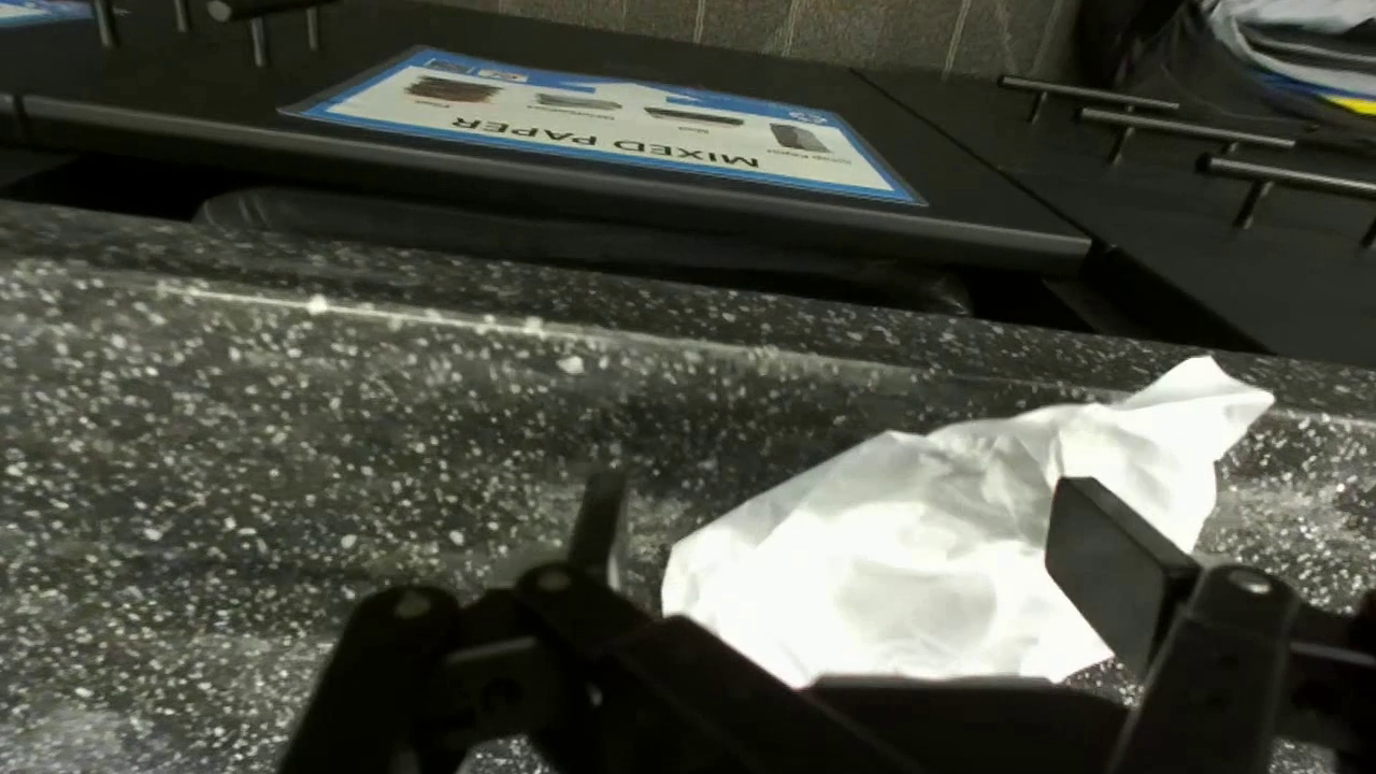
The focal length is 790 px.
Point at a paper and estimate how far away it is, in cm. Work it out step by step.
Pixel: (442, 95)
Endpoints: (356, 82), (880, 161)
Apparent size = sqrt((880 - 356)^2 + (161 - 82)^2) = 530 px
Physical size: about 28.2 cm
Distance from the camera = focal length * physical size / apparent size = 790 * 28.2 / 530 = 42.0 cm
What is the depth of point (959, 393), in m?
0.18
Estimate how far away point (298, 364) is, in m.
0.17
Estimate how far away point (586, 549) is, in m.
0.13
